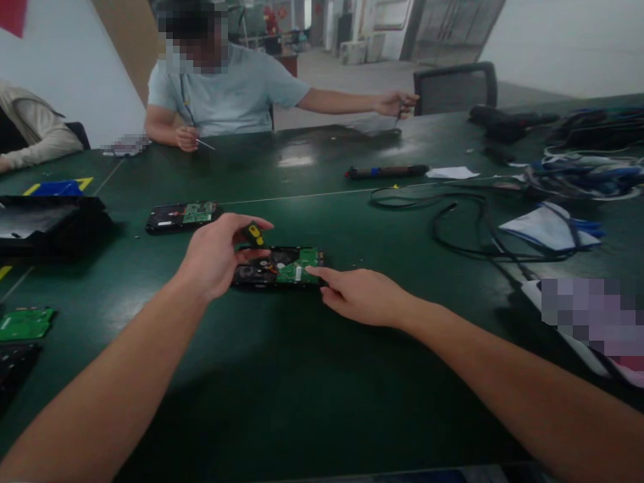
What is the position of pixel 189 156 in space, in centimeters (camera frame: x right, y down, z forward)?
(-46.0, -39.2, 88.6)

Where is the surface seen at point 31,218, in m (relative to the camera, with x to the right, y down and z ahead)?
(-0.567, -0.061, 0.437)

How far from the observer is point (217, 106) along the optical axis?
1032 millimetres

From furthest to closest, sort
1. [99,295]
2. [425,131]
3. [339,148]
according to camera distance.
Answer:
[425,131] → [339,148] → [99,295]

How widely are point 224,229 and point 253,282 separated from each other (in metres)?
0.177

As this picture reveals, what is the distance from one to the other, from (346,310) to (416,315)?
7.5 centimetres

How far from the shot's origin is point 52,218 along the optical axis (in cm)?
44.0

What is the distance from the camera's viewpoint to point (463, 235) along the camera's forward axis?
529 millimetres

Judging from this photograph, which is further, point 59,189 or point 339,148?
point 339,148

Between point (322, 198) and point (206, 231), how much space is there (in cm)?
41.6

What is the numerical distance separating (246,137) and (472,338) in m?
1.203

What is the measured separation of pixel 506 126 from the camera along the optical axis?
973 mm

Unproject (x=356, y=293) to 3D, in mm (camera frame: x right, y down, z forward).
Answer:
(39, 83, 329)

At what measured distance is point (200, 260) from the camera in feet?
0.759

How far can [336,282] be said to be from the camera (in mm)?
350

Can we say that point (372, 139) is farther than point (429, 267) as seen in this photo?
Yes

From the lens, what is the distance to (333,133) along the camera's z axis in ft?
3.476

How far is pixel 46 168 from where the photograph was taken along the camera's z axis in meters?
0.857

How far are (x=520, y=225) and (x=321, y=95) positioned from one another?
0.944 meters

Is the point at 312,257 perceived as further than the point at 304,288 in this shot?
Yes

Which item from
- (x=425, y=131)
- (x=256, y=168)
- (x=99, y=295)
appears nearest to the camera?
(x=99, y=295)

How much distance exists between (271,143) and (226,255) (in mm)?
948

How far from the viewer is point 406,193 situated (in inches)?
25.71
